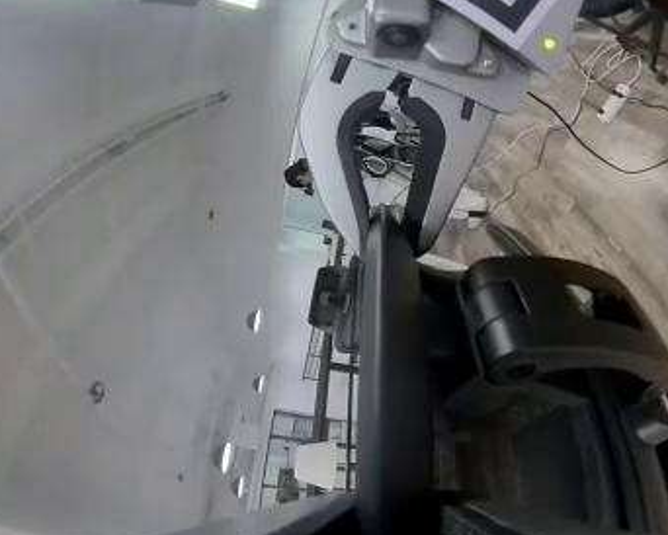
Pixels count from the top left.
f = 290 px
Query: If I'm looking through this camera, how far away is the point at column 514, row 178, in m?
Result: 1.900
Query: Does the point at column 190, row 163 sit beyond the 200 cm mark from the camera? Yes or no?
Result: yes
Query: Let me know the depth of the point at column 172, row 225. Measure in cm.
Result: 407.1
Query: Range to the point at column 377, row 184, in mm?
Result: 2179
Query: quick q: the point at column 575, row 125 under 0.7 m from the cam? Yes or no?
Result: no
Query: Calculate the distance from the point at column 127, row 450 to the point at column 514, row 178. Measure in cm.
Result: 498.2
